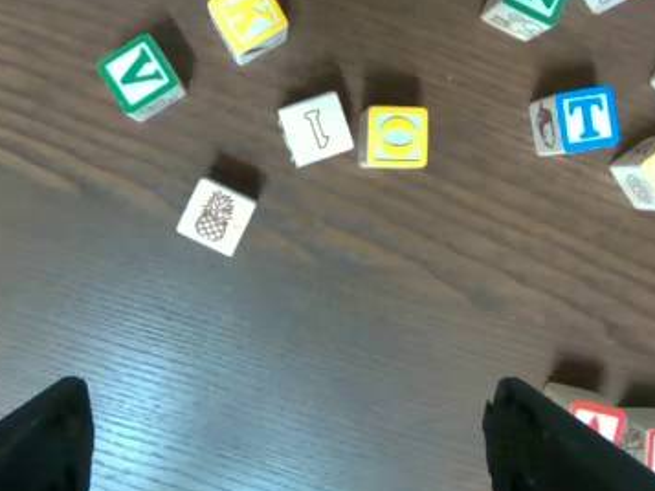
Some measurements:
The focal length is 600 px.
If you listed the objects in the order a Hebrew reader scans a line, which comes first, the pineapple-picture block @ x=213, y=222 or the pale block @ x=314, y=127?

the pale block

If a gradient fades the image to black at its top edge, which of the pineapple-picture block @ x=213, y=222 or the pale block @ x=314, y=127 would be dimmed more?

the pale block

